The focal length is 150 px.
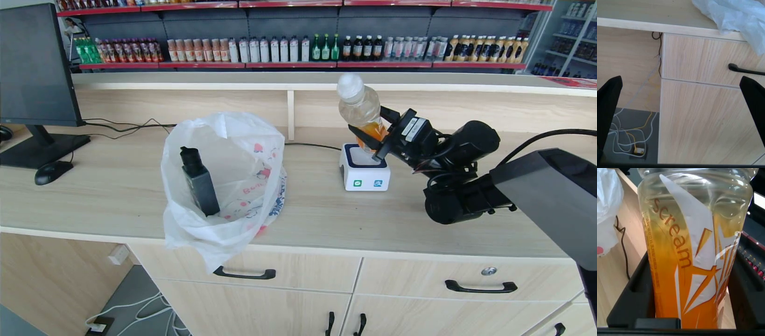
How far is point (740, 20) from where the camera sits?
278mm

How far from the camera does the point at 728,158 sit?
2.302 ft

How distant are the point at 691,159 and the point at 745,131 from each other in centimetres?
32.1

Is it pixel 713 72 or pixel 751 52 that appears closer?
pixel 751 52

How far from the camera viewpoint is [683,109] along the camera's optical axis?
0.490 metres

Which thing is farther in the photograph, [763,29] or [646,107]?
[646,107]

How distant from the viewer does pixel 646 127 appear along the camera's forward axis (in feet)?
3.724

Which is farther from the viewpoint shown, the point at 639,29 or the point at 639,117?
the point at 639,117

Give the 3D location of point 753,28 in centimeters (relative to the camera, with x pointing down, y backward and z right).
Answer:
(-9.9, -28.2, 12.9)

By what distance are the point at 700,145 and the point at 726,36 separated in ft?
1.570

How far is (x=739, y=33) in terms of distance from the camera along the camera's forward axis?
0.314 meters

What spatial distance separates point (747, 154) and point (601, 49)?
0.928 meters

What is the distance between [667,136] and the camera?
606mm

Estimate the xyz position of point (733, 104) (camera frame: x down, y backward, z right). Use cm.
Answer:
(6.0, -46.4, 15.5)

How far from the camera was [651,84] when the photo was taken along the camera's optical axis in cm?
104.6

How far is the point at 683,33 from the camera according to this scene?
32.2 cm

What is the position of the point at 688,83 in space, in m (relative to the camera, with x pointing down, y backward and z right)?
(-0.001, -0.416, 0.021)

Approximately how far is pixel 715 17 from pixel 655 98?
902 mm

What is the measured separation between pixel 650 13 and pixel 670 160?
69.1 cm

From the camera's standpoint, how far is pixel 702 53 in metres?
0.357

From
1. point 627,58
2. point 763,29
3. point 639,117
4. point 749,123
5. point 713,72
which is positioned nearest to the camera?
point 763,29

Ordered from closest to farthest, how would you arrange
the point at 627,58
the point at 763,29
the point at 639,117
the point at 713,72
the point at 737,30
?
the point at 763,29, the point at 737,30, the point at 713,72, the point at 627,58, the point at 639,117

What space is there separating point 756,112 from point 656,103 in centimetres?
110.1
